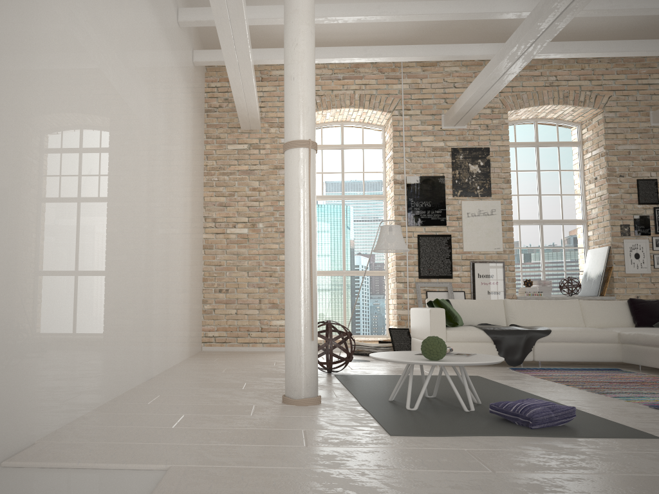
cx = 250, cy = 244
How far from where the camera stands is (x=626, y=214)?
28.5 feet

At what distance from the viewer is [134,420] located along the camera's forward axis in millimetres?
3489

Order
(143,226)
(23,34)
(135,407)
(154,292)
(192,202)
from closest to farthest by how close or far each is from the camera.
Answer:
(23,34), (135,407), (143,226), (154,292), (192,202)

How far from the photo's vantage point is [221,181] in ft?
29.9

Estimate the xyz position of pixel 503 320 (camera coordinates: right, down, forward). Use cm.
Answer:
(323, 97, 733)

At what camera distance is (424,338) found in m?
6.92

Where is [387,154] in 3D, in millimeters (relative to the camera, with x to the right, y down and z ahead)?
(2271, -1478, 9488)

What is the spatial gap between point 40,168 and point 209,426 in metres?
1.72

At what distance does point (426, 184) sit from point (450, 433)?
6306mm

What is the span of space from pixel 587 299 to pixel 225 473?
802cm

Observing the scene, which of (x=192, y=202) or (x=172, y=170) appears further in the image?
(x=192, y=202)

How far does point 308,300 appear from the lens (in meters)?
4.11

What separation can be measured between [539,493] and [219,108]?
7.92m

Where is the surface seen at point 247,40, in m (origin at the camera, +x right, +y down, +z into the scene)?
(-0.03, -2.16, 6.09)

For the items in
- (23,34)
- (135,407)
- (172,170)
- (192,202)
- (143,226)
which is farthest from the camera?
(192,202)

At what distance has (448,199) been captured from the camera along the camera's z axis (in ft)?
29.1

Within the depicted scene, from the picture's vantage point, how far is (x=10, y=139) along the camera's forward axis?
106 inches

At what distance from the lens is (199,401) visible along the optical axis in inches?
164

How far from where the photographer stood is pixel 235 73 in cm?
694

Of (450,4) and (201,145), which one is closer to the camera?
(450,4)

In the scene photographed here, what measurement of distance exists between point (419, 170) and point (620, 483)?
7091 millimetres

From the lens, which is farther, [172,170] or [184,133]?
[184,133]

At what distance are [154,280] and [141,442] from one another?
2.81 meters
